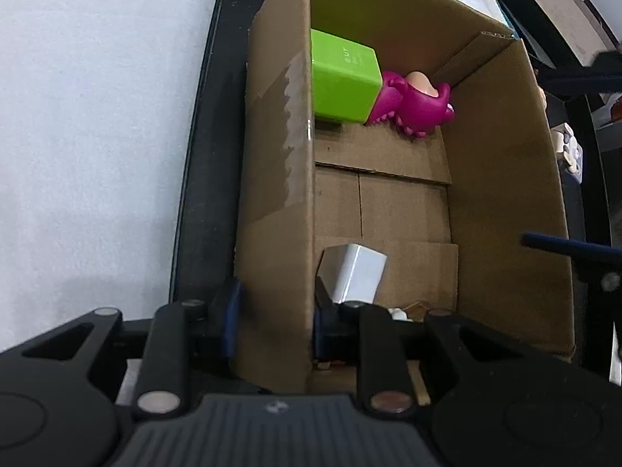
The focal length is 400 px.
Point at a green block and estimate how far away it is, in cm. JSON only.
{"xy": [346, 72], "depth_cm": 20.9}
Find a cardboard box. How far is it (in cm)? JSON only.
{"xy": [447, 202], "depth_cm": 27.1}
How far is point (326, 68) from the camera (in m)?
0.20
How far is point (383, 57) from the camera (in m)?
0.25
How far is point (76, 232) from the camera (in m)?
0.20
